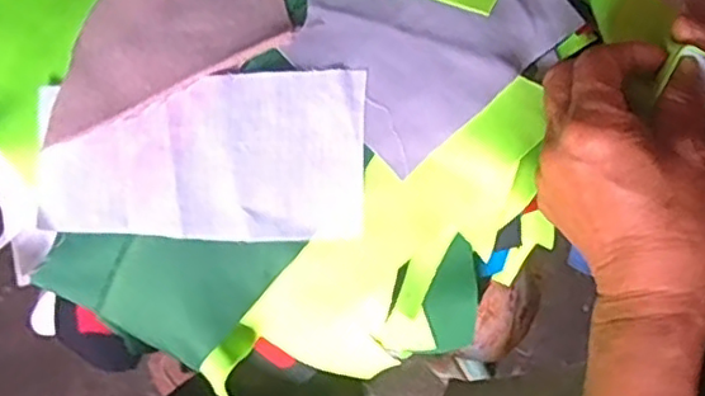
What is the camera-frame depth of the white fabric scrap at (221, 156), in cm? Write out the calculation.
Opposite edges: (38, 168), (363, 158)
True size across the view: about 15.9 cm
Apparent size = sqrt((363 - 38)^2 + (168 - 158)^2) = 325 px
Focal length: about 750 px
Depth = focal length * true size / apparent size = 750 * 15.9 / 325 = 36.7 cm
